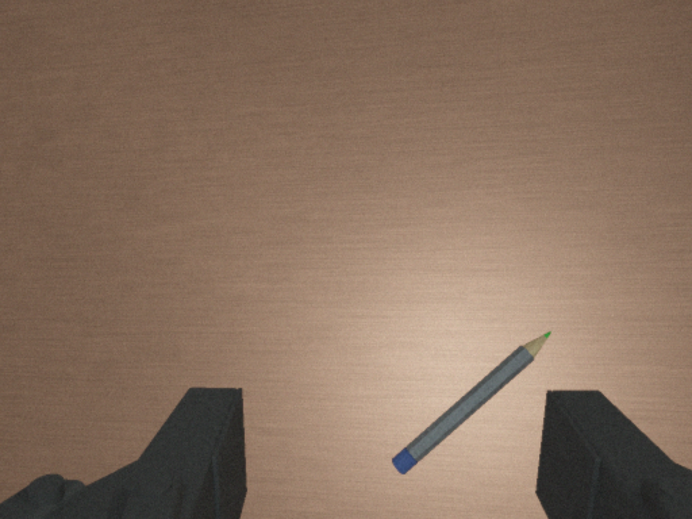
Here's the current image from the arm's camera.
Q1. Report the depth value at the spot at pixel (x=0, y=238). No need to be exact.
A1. 41 cm

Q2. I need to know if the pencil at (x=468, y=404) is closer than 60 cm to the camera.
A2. Yes

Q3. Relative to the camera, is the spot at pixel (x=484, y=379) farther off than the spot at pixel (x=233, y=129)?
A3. No

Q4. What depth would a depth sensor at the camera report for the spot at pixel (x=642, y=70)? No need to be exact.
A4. 34 cm

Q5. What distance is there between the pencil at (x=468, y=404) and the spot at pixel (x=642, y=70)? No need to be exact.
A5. 22 cm

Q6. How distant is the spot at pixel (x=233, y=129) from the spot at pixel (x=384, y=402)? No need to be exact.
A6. 21 cm

